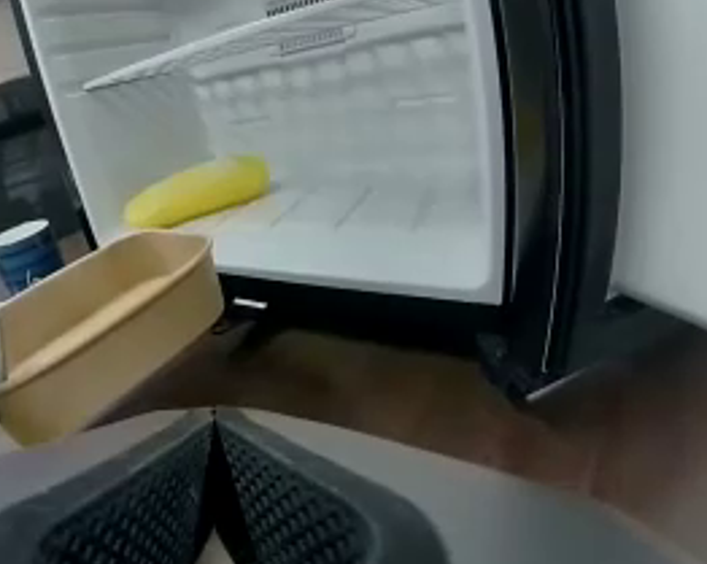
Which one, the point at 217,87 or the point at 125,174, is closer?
the point at 125,174

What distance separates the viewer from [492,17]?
16.9 cm

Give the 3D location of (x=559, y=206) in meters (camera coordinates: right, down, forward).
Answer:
(0.088, -0.029, 0.173)

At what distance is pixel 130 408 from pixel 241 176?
0.26 meters

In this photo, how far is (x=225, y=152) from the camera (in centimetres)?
50.5

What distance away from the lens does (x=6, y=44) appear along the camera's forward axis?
2.23 m

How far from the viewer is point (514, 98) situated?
0.17 metres

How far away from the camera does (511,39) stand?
15.4 centimetres

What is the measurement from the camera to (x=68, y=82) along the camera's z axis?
0.996 ft

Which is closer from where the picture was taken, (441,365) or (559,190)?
(559,190)

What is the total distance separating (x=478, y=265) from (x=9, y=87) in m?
1.47

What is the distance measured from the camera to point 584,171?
6.27 inches

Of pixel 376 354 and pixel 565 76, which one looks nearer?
pixel 565 76

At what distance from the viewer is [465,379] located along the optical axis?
26.9 cm

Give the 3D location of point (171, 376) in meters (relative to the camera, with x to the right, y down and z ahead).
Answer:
(-0.132, 0.076, 0.289)

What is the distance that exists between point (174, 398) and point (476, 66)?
27.7 cm

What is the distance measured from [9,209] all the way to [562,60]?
1478 mm

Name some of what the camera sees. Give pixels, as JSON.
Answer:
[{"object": "container", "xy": [109, 311]}]
